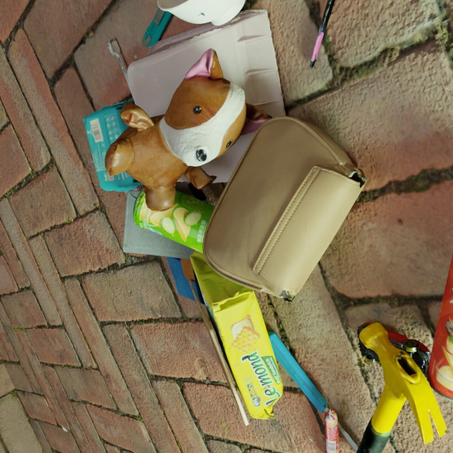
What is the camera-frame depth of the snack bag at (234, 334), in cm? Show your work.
Edges: (200, 252), (263, 419)
Real size parallel to the image plane ≈ 26.5 cm
Apparent size = √((263 - 200)² + (419 - 252)²) = 178 px
Focal length ≈ 580 px
Depth = focal length · real size / apparent size = 580 · 26.5 / 178 = 86.3 cm
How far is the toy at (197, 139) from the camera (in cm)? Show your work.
Edges: (107, 173), (223, 73)
Real size parallel to the image plane ≈ 18.6 cm
Apparent size = √((223 - 107)² + (173 - 73)²) = 153 px
Depth = focal length · real size / apparent size = 580 · 18.6 / 153 = 70.5 cm
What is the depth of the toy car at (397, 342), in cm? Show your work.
Edges: (357, 333), (429, 360)
Real size parallel to the image plane ≈ 9.4 cm
Apparent size = √((429 - 357)² + (360 - 333)²) = 77 px
Depth = focal length · real size / apparent size = 580 · 9.4 / 77 = 70.8 cm
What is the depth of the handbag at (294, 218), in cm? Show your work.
Edges: (325, 134), (237, 283)
Real size parallel to the image plane ≈ 20.4 cm
Apparent size = √((325 - 237)² + (283 - 134)²) = 173 px
Depth = focal length · real size / apparent size = 580 · 20.4 / 173 = 68.4 cm
